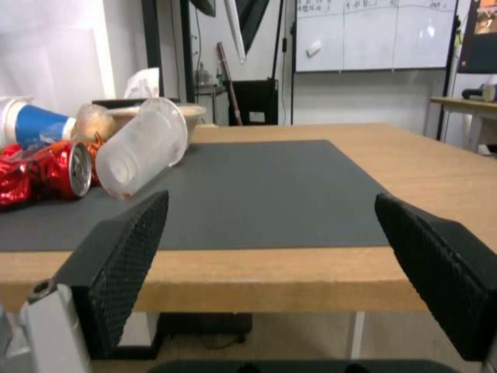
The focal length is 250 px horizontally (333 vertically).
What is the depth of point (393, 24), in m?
2.308
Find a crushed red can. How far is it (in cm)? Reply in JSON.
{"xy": [56, 171], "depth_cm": 28.9}
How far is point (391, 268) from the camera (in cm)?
17.4
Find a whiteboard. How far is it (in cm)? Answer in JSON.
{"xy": [356, 35], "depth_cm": 234.1}
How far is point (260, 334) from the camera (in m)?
1.142
